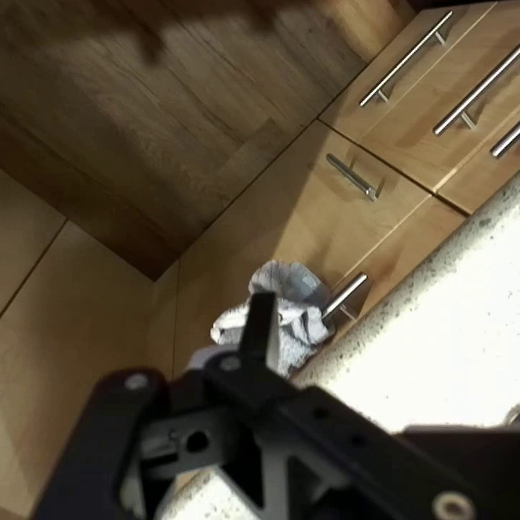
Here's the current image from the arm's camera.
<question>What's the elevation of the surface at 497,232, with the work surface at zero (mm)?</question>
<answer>0 millimetres</answer>
